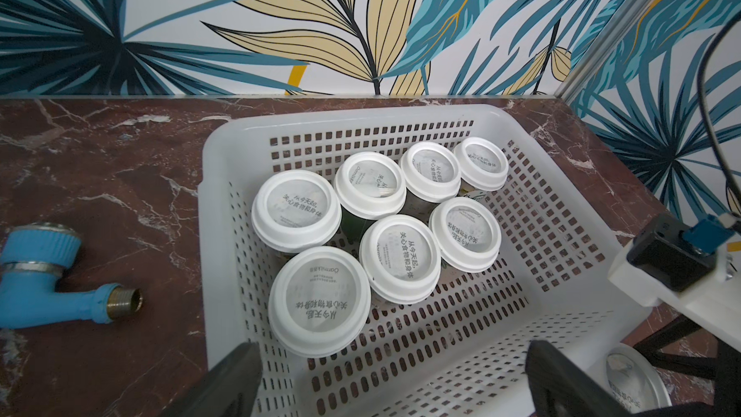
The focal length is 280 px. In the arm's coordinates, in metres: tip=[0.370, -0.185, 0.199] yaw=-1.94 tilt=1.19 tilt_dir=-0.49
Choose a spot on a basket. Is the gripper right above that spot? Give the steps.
Basket: pixel (427, 379)
Going straight down, the gripper lands at: (329, 408)
Error right in the image ≈ 0.083 m
Error up in the image ≈ 0.021 m
Image right, in the arm's axes = (cos(yaw), sin(yaw)) = (cos(-1.94), sin(-1.94)) = (-0.361, -0.933)
Image up, in the arm's axes = (-sin(yaw), cos(yaw)) = (0.933, -0.361)
Move = error right · image right + error up · image up = 0.083 · (-0.361, -0.933) + 0.021 · (0.933, -0.361) = (-0.010, -0.085) m
Target = tip + move = (0.370, -0.185) + (-0.010, -0.085) = (0.360, -0.270) m
Length of the move = √((-0.010)² + (-0.085)²) = 0.086 m
Lined up (within 0.02 m)? 0.086 ≥ 0.02, so no
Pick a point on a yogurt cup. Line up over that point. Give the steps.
Yogurt cup: pixel (320, 295)
Going straight down, the gripper lands at: (329, 408)
Error right in the image ≈ -0.024 m
Error up in the image ≈ 0.057 m
Image right, in the arm's axes = (cos(yaw), sin(yaw)) = (cos(-1.94), sin(-1.94)) = (-0.361, -0.933)
Image up, in the arm's axes = (-sin(yaw), cos(yaw)) = (0.933, -0.361)
Move = error right · image right + error up · image up = -0.024 · (-0.361, -0.933) + 0.057 · (0.933, -0.361) = (0.062, 0.002) m
Target = tip + move = (0.370, -0.185) + (0.062, 0.002) = (0.432, -0.183) m
Length of the move = √(0.062² + 0.002²) = 0.062 m
Already lined up (within 0.02 m)? 0.062 ≥ 0.02, so no
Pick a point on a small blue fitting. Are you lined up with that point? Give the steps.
Small blue fitting: pixel (707, 236)
Going straight down, the gripper lands at: (329, 408)
Error right in the image ≈ 0.195 m
Error up in the image ≈ 0.068 m
Image right, in the arm's axes = (cos(yaw), sin(yaw)) = (cos(-1.94), sin(-1.94)) = (-0.361, -0.933)
Image up, in the arm's axes = (-sin(yaw), cos(yaw)) = (0.933, -0.361)
Move = error right · image right + error up · image up = 0.195 · (-0.361, -0.933) + 0.068 · (0.933, -0.361) = (-0.007, -0.206) m
Target = tip + move = (0.370, -0.185) + (-0.007, -0.206) = (0.363, -0.391) m
Length of the move = √((-0.007)² + (-0.206)²) = 0.206 m
Lined up (within 0.02 m)? 0.206 ≥ 0.02, so no
